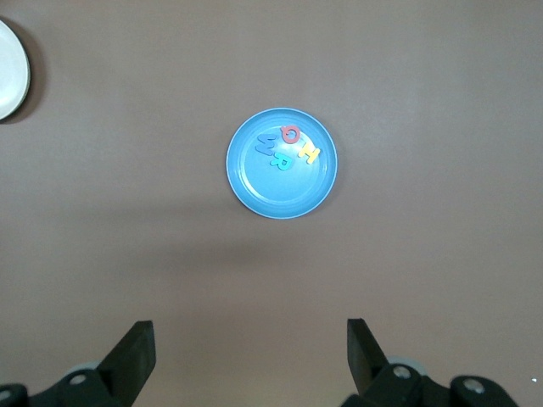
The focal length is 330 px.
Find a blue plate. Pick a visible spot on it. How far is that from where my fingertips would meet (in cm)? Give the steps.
Where the fingertips would meet: pixel (251, 324), depth ≈ 16.4 cm
Blue plate: pixel (282, 157), depth ≈ 60.2 cm
Ahead = object depth - fingertip depth = 60.2 - 16.4 = 43.8 cm
Right of the fingertips ≈ 2.7 cm
Down from the fingertips ≈ -14.7 cm
Straight-line distance = √(ahead² + right² + down²) = √(43.8² + 2.7² + (-14.7)²) = 46.3 cm
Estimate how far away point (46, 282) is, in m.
0.669
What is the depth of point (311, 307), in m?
0.634
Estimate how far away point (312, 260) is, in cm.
62.5
